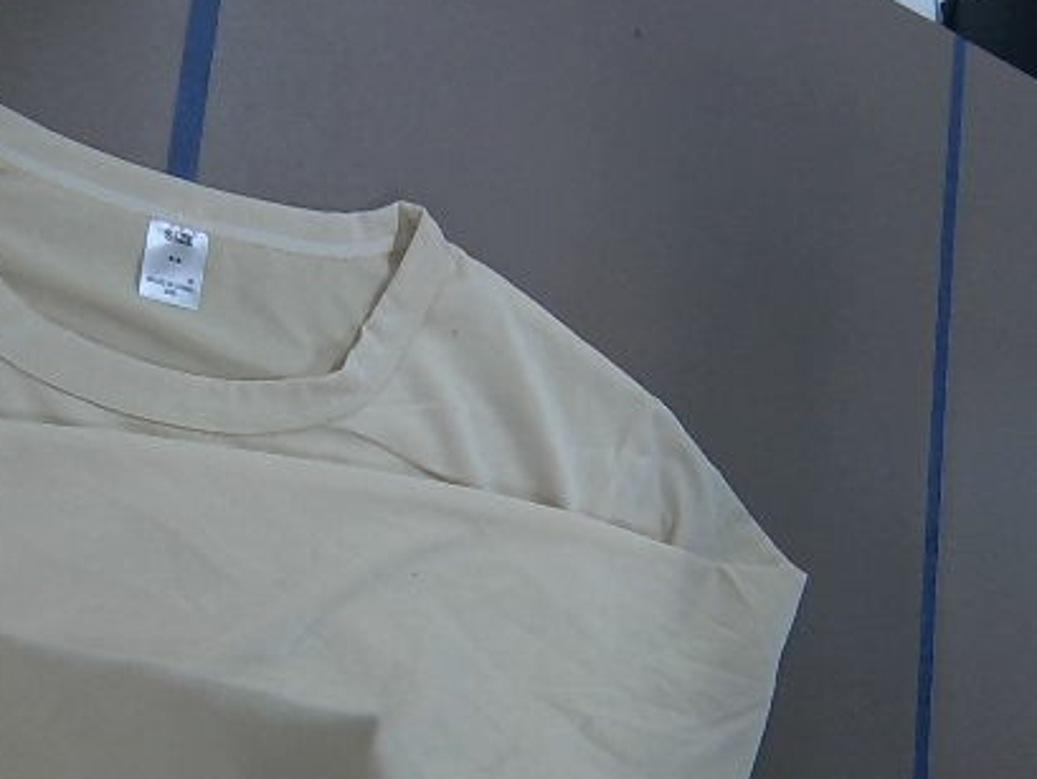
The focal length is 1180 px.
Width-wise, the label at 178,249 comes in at 20 millimeters.
